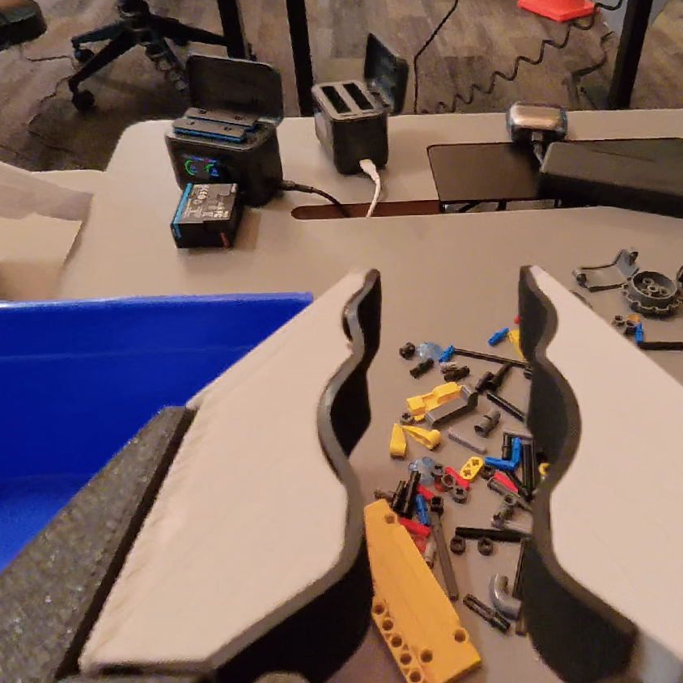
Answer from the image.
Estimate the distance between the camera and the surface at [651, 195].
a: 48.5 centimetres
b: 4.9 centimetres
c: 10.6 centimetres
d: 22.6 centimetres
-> a
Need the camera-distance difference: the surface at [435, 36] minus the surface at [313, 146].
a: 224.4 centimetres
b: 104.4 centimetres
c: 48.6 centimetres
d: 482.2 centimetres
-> a
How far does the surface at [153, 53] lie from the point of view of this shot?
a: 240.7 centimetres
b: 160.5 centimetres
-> a
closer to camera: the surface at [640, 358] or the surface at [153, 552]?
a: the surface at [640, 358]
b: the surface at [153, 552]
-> b
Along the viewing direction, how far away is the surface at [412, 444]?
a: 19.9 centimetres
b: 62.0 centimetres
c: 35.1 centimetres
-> c
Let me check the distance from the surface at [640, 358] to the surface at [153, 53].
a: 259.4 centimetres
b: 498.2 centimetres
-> a
